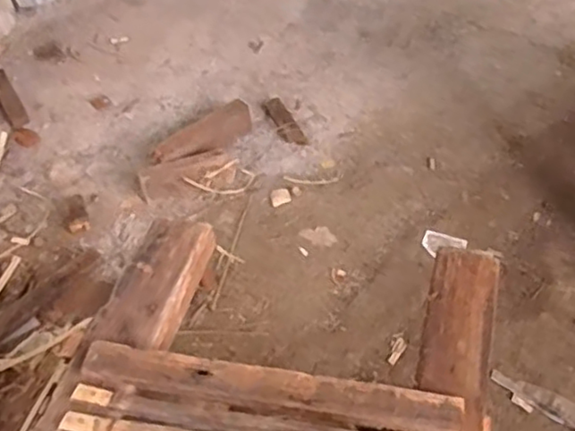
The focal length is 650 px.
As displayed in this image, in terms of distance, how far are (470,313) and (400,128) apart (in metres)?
0.740

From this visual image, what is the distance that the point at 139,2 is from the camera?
152.9cm

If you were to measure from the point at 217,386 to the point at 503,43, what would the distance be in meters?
1.159

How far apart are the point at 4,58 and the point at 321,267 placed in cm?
83.1

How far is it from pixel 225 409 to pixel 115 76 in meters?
1.024

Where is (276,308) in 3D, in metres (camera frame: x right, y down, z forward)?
(-0.012, 0.140, 0.989)

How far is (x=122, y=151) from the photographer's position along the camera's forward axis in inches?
48.04

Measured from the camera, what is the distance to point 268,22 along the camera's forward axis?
4.904 ft

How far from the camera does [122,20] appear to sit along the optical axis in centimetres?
148.5

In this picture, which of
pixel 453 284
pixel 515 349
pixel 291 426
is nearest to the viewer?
pixel 291 426

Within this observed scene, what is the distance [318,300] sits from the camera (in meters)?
0.995

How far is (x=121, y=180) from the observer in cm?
118.0

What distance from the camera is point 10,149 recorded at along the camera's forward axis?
1212 mm

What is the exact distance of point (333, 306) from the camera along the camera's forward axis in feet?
3.243

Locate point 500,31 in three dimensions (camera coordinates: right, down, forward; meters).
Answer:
(0.489, -0.420, 1.429)

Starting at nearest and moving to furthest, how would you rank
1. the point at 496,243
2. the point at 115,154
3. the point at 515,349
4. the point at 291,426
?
1. the point at 291,426
2. the point at 515,349
3. the point at 496,243
4. the point at 115,154

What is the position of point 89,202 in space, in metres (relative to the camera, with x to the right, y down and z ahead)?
(-0.328, -0.023, 1.132)

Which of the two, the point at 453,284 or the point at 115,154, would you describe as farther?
the point at 115,154

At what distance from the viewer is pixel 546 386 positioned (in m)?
0.882

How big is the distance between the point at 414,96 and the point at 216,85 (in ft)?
1.328

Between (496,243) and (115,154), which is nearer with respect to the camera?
(496,243)

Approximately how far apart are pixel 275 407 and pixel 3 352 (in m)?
0.589

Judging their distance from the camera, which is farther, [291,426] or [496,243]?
[496,243]
